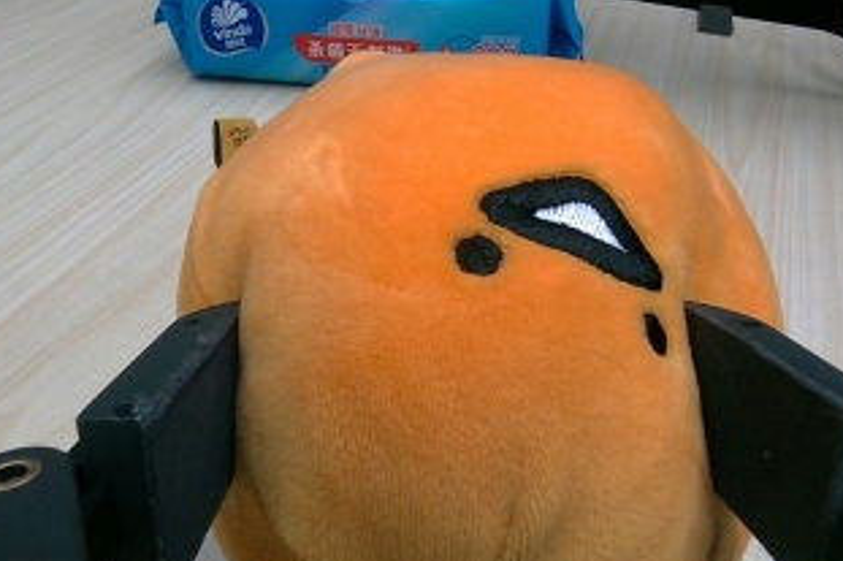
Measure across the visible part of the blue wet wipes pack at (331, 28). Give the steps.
Real size ~ 20.2 cm
Endpoints: (169, 28), (578, 28)
Apparent size = 578 - 169 = 409 px
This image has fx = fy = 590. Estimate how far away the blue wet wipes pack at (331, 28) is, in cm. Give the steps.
Distance from the camera = focal length * real size / apparent size = 590 * 20.2 / 409 = 29.1 cm
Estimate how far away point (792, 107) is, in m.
0.31
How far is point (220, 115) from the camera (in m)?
0.29
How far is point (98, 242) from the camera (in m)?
0.22
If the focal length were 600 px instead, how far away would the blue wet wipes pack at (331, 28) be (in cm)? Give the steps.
Distance from the camera = focal length * real size / apparent size = 600 * 20.2 / 409 = 29.6 cm
